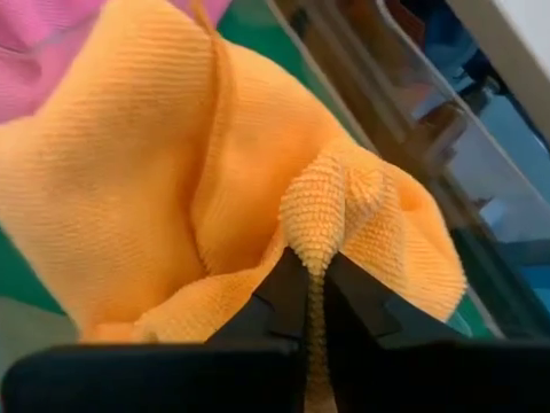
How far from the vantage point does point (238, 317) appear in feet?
0.214

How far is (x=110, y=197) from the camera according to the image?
0.365ft

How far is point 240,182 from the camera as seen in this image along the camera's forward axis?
0.125 metres

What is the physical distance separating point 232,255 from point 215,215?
17 millimetres

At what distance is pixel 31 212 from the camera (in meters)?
0.101

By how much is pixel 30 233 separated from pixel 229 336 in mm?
77

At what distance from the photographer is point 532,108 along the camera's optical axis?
10.46 inches

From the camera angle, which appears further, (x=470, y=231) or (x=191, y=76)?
(x=470, y=231)

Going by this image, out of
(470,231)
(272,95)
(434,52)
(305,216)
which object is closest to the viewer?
(305,216)

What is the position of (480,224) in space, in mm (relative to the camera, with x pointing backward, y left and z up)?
(-221, -122, -11)

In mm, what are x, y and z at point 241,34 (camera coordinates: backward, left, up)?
(-217, 20, 101)

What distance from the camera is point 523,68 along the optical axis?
10.19 inches

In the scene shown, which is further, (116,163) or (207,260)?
(207,260)

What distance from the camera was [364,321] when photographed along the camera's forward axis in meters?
0.064

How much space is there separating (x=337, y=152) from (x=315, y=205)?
0.024 metres

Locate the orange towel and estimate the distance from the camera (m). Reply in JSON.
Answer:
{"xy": [313, 218], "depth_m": 0.099}

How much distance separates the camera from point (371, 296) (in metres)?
0.073
